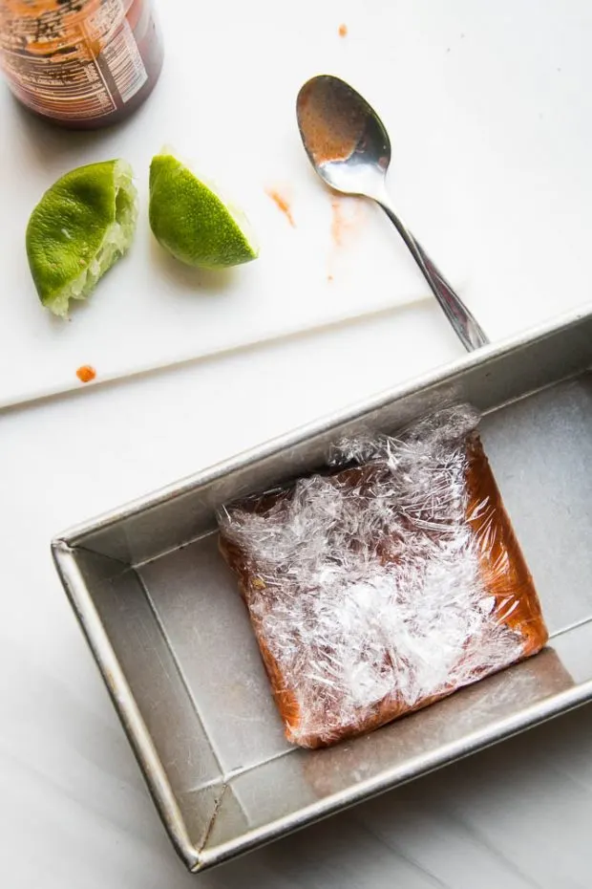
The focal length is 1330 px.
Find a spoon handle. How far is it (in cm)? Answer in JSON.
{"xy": [441, 289], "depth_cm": 53.5}
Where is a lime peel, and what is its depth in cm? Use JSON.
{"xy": [80, 230], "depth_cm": 52.4}
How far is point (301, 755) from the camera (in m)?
0.504
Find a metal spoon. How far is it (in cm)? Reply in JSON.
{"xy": [365, 172], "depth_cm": 54.1}
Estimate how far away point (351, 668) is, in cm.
49.9
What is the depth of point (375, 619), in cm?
50.0
